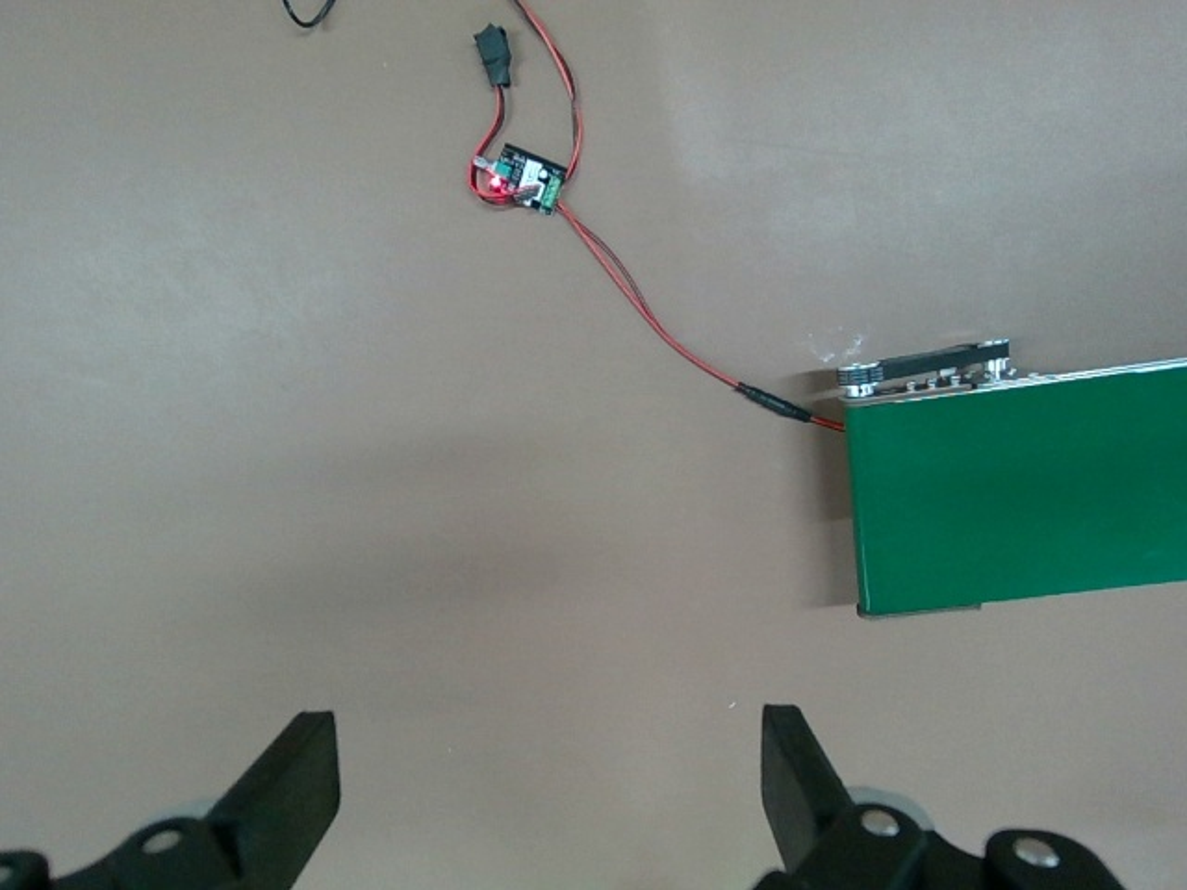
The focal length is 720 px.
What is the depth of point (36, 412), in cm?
59.0
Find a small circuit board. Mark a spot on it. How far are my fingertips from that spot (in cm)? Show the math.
Where the fingertips would meet: pixel (554, 724), depth ≈ 16.4 cm
Small circuit board: pixel (522, 167), depth ≈ 51.6 cm
Forward = object depth − fingertip depth = 51.6 − 16.4 = 35.2 cm
Right of the fingertips ≈ -4.5 cm
Down from the fingertips ≈ -26.8 cm
Straight-line distance = √(forward² + right² + down²) = √(35.2² + (-4.5)² + (-26.8)²) = 44.5 cm
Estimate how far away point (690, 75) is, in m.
0.502
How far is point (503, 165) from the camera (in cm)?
51.7
